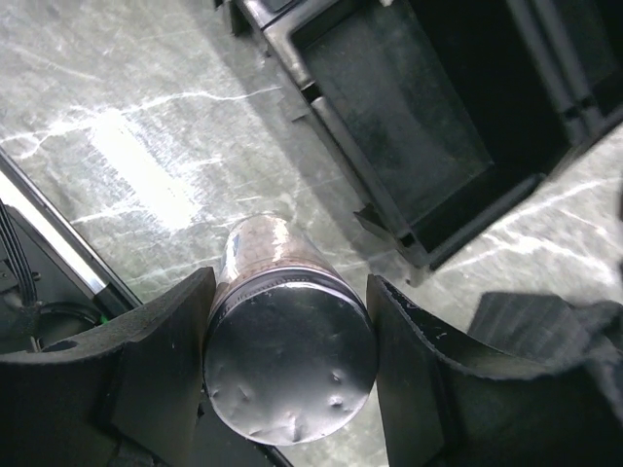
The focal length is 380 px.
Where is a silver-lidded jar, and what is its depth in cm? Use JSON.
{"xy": [290, 359], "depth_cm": 11.5}
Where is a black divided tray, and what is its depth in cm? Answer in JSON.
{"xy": [449, 104], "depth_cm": 26.8}
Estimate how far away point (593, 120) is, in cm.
20.6
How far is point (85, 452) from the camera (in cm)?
6.7
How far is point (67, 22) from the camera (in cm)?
22.6
